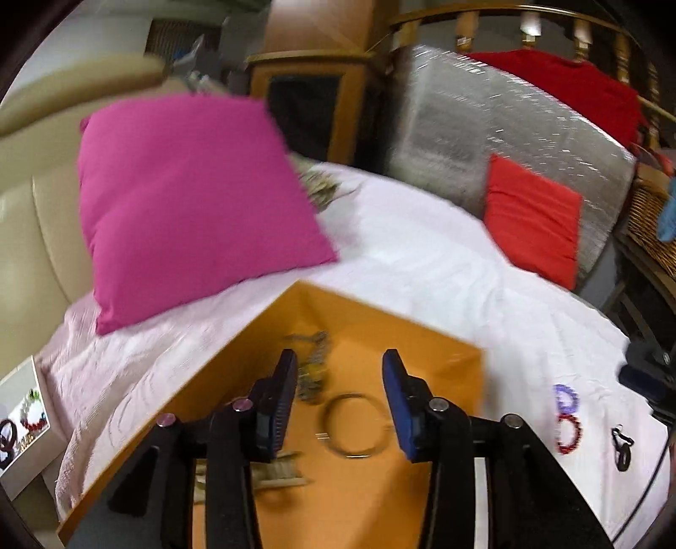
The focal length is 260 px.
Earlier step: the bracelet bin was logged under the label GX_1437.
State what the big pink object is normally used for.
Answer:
It is a cushion, normally used for resting or leaning on comfortably.
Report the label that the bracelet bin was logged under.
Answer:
The bracelet bin was logged under the label GX_1437.
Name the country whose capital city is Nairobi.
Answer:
Kenya
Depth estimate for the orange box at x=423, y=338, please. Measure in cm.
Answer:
Somewhere near 22.5 centimeters.
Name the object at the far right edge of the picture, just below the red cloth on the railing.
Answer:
It is a woven wicker basket.
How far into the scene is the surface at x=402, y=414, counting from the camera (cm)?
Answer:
About 7.8 centimeters.
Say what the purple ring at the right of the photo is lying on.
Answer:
On the white cloth
